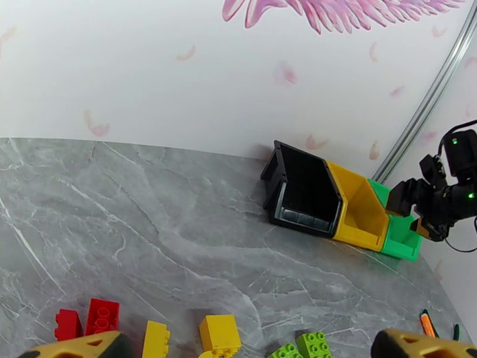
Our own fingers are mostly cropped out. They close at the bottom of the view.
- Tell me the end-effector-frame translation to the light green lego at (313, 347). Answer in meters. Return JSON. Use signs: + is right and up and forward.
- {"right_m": 0.071, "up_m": -0.203, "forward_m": 0.139}
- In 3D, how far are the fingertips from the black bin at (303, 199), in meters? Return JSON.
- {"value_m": 0.436}
